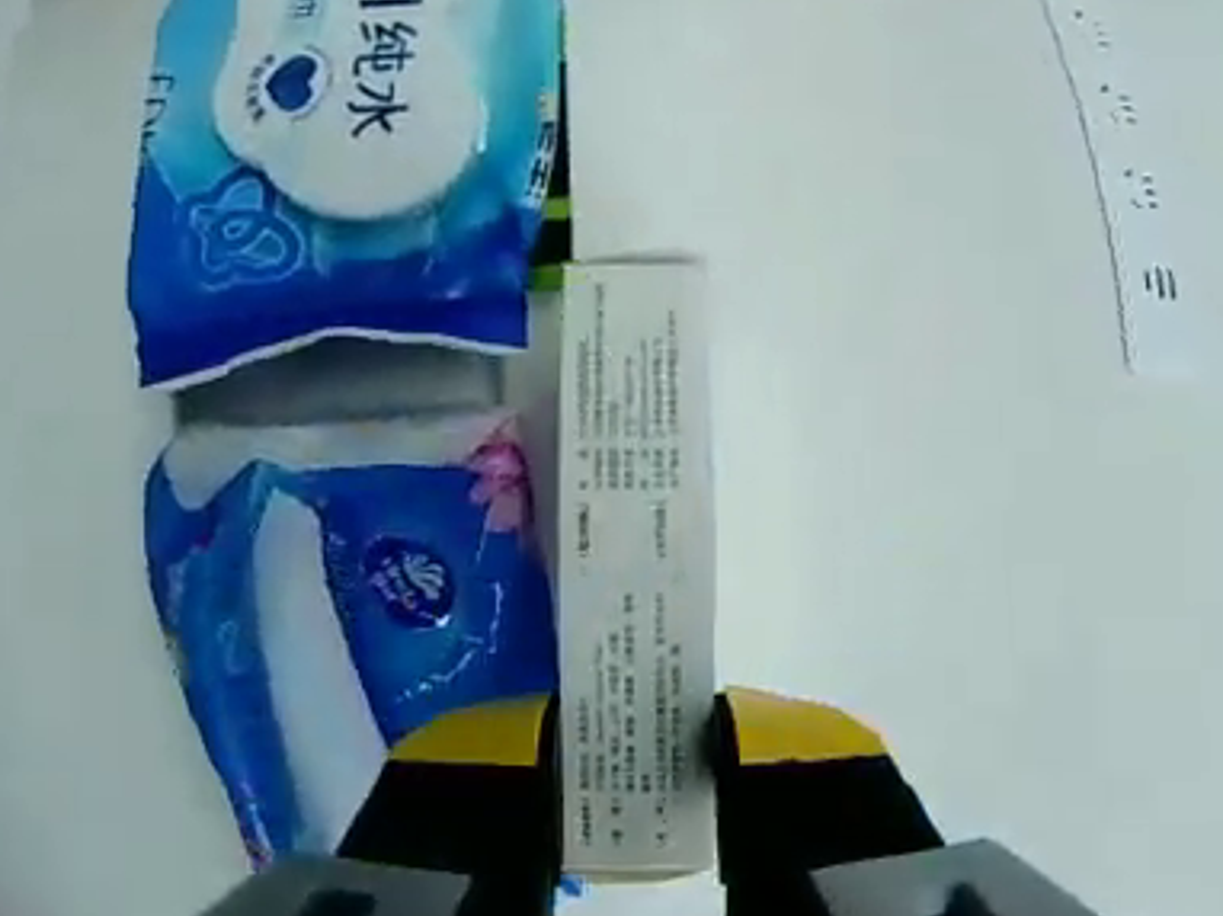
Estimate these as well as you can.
1. When adding a border on one side to centre the socket strip, which side is left without a border, left or right?
left
2. To tow the socket strip toward the nearer side edge of the picture, do you pull it right?
yes
3. Say someone nudges the blue wet-wipe pack straight toward the middle of the picture. Would it slide right or left?
right
